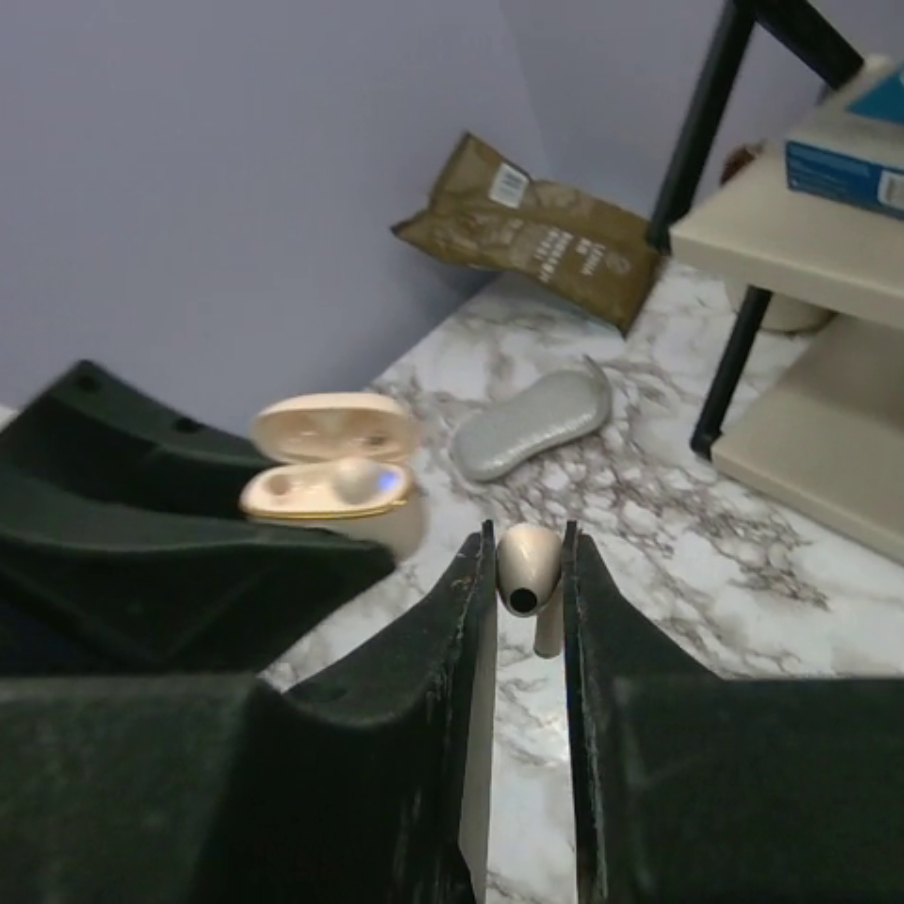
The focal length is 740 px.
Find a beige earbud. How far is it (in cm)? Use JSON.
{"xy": [528, 550], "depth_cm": 13.8}
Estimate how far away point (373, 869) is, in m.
0.059
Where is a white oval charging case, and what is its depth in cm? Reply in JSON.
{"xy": [343, 443], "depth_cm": 22.4}
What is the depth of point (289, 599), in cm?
22.0
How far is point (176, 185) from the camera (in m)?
0.658
